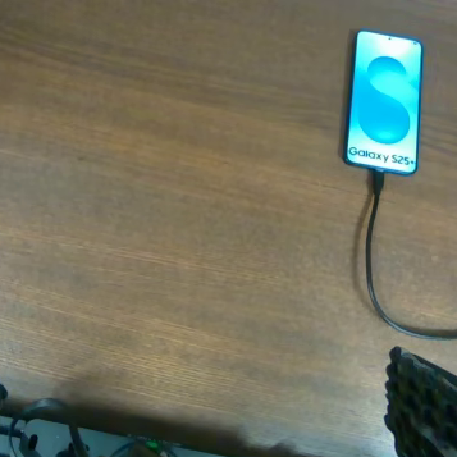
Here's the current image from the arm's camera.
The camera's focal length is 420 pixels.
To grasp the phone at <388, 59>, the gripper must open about 7.4 cm.
